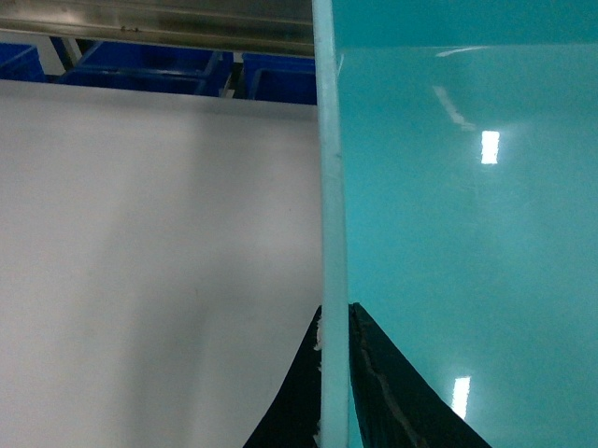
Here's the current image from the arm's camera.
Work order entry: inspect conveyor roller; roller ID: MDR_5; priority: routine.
Estimate the distance that separates point x=35, y=354 and the spot seen at x=466, y=187. In cm, please. A rough figure will do. Reply in plain English.
Answer: The vector from point x=35, y=354 to the spot seen at x=466, y=187 has a length of 30 centimeters.
Where along the depth axis is point x=519, y=274, counting from the camera? In cm, please. A rough figure will do. Reply in plain English.
Answer: In this image, the depth of point x=519, y=274 is roughly 16 centimeters.
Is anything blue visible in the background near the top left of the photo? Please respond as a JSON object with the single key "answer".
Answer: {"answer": "yes"}
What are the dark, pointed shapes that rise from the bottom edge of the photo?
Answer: Gripper fingers
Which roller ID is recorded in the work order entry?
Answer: The recorded roller ID is MDR_5.
Tell me the distance between the camera and the spot seen at x=466, y=187. In cm, please. A rough figure will do. Reply in plain English.
Answer: From the lens, the spot seen at x=466, y=187 is about 17 centimeters away.
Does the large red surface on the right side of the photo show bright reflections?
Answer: It does, but the surface is teal, not red.
As seen in the photo, which lies farther from the camera: point x=476, y=320 or point x=478, y=68? Reply in plain English.
Answer: Comparing point x=476, y=320 with point x=478, y=68, the object at greater depth is point x=478, y=68.
